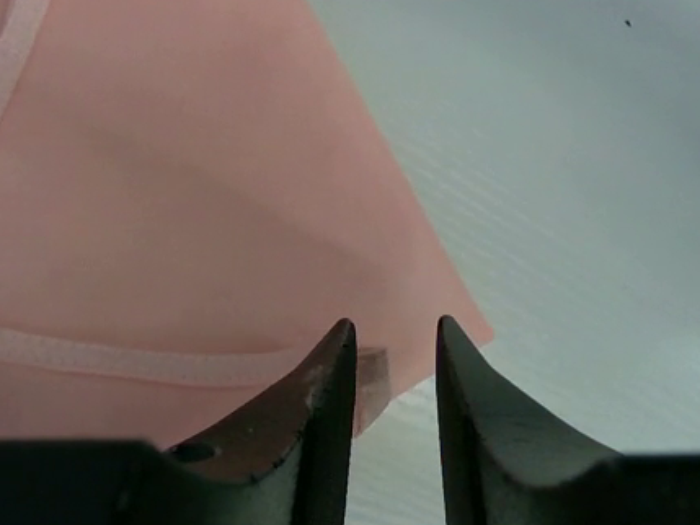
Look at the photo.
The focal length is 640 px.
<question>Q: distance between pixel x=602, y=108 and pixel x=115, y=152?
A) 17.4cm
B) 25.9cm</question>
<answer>A</answer>
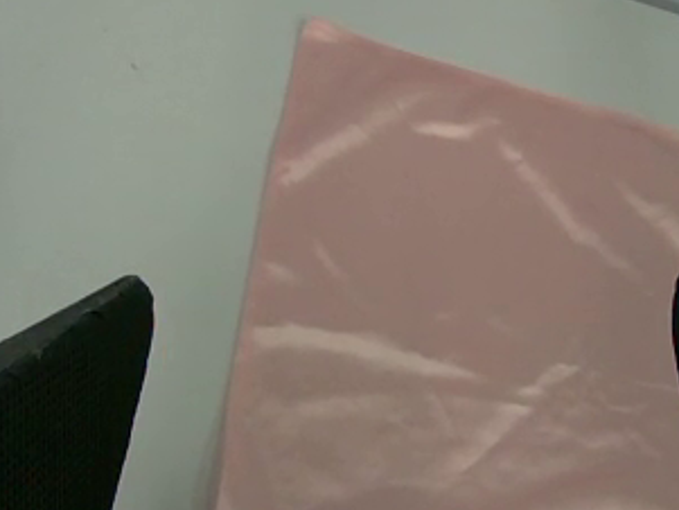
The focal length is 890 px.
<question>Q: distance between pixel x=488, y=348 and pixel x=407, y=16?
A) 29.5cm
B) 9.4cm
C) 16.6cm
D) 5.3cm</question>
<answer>A</answer>
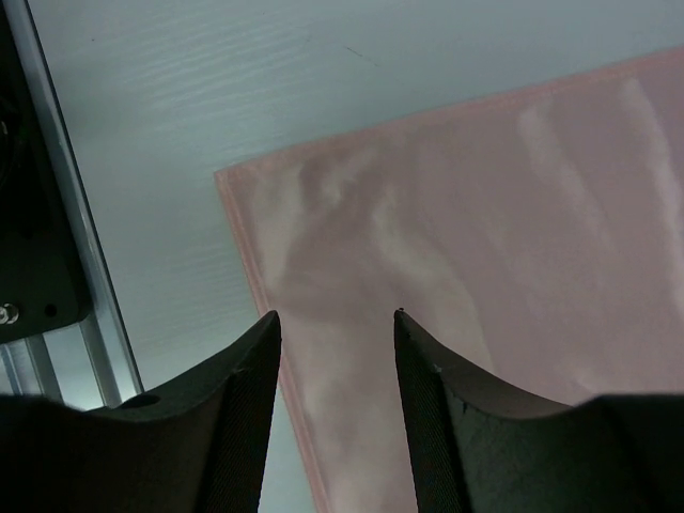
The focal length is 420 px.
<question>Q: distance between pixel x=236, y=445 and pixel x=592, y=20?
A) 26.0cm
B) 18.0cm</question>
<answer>A</answer>
